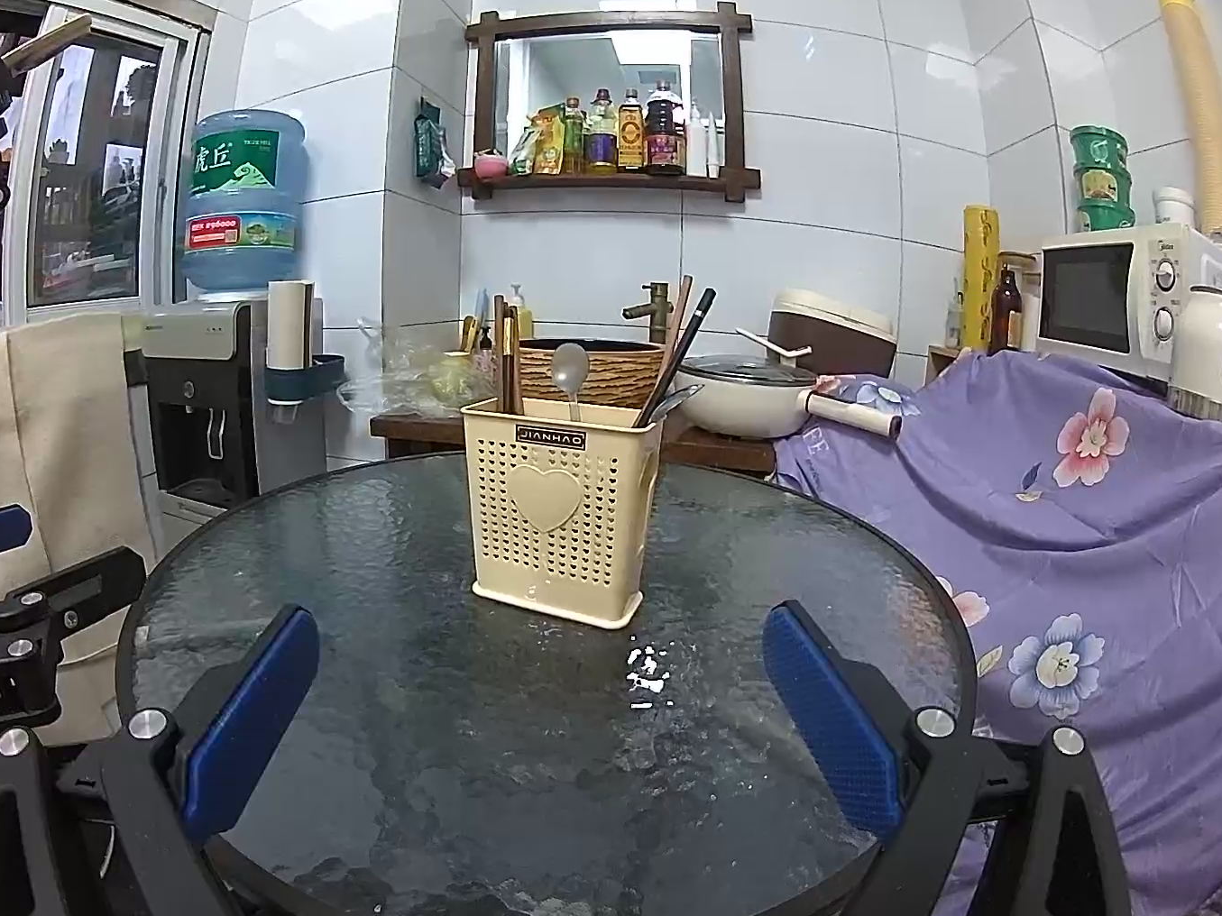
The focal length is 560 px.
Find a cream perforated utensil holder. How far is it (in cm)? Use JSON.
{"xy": [562, 495], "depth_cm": 39.4}
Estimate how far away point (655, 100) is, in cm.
114.3
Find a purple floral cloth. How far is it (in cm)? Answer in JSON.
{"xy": [1007, 503], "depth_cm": 61.1}
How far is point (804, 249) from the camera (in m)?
1.24
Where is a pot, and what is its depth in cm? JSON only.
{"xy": [747, 398], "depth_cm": 93.3}
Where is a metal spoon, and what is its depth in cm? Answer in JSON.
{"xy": [572, 361], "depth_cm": 45.1}
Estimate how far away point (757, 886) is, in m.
0.18
